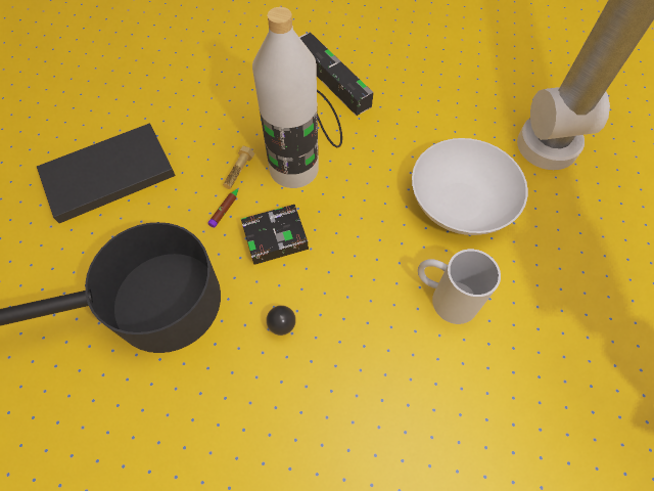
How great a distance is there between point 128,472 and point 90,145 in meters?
0.552

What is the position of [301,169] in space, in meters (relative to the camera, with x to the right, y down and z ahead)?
(-0.042, -0.127, 0.823)

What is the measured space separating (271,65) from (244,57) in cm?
41.2

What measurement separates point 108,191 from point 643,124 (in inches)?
38.68

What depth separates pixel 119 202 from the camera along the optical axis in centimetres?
85.2

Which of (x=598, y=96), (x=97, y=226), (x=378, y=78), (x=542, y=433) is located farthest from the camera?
(x=378, y=78)

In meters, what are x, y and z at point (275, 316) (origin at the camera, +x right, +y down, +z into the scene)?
(-0.074, 0.102, 0.709)

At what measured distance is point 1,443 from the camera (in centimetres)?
66.9

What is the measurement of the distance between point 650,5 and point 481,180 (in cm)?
33.6

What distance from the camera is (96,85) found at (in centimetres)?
98.1

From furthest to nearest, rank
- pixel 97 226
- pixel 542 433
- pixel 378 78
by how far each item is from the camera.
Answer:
pixel 378 78, pixel 97 226, pixel 542 433

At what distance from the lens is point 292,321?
2.350ft

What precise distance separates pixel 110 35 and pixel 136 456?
2.788ft

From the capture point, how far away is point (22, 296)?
2.525 ft

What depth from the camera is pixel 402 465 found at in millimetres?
657

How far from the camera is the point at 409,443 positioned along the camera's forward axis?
0.670 m

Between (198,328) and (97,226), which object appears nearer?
(198,328)

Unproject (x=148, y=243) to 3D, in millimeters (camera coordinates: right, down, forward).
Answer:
(-275, -2, 762)

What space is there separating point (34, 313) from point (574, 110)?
845 mm

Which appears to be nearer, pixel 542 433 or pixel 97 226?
pixel 542 433

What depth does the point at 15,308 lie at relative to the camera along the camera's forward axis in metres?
0.643

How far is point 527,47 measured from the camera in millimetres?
1033

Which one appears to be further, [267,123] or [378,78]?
[378,78]
